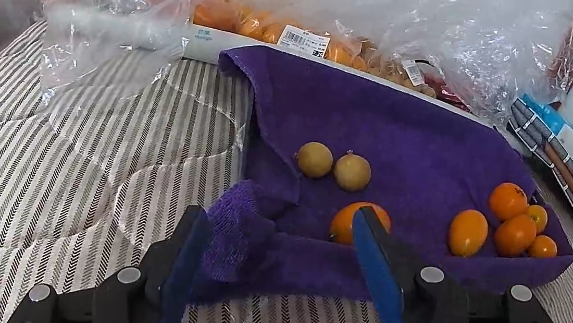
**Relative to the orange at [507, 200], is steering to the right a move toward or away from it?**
toward

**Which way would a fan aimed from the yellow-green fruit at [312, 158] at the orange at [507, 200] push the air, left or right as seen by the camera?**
right

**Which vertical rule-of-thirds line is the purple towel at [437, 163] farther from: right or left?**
left

